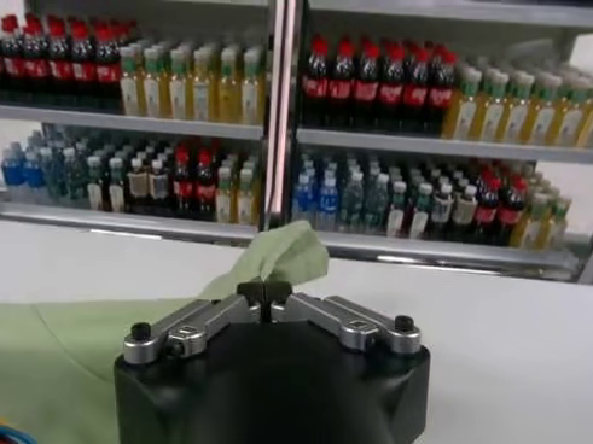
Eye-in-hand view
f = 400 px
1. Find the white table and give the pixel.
(535, 351)
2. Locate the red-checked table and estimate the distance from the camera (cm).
not found
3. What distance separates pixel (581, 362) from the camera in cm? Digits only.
33.2
